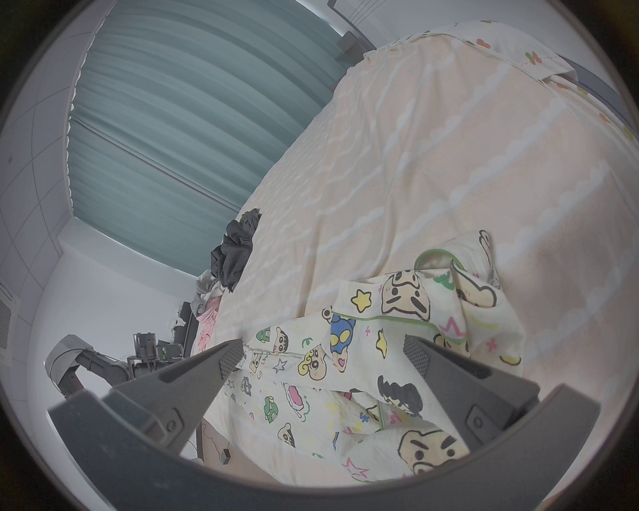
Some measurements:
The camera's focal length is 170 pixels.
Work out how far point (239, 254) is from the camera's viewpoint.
632 millimeters
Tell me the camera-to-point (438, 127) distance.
152 millimeters
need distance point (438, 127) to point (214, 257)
829 millimeters
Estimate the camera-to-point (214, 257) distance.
691 millimeters
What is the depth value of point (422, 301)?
109 millimeters
